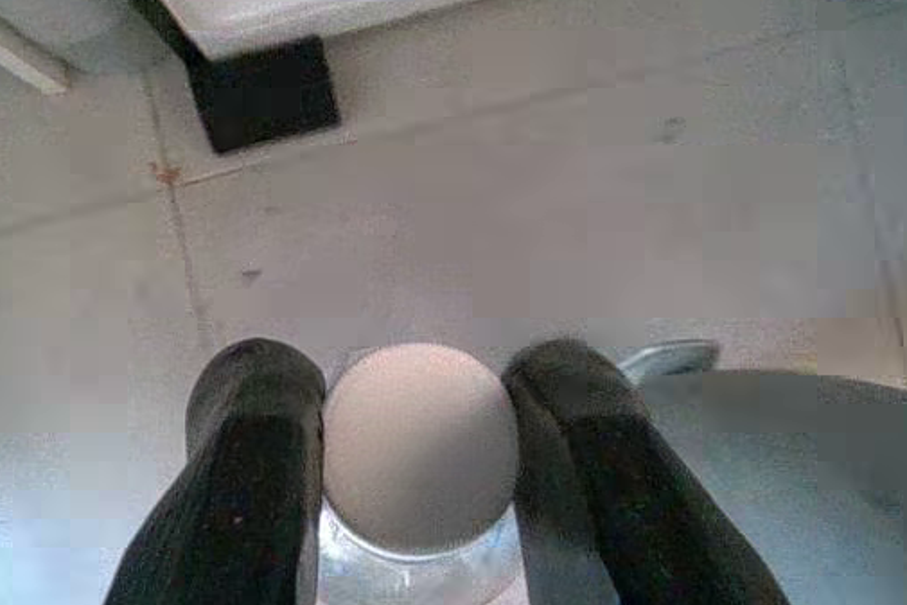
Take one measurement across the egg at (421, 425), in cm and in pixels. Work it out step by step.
Physical size ~ 2.7 cm
Edge pixels: (421, 343), (421, 553)
Apparent size = 553 - 343 = 210 px
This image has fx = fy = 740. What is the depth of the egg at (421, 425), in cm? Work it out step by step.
Depth = focal length * physical size / apparent size = 740 * 2.7 / 210 = 9.5 cm
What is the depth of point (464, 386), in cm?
9.4
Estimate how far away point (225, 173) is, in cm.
62.8
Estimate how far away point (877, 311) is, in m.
0.60
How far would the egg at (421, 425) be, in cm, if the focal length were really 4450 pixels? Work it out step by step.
Depth = focal length * physical size / apparent size = 4450 * 2.7 / 210 = 57.2 cm
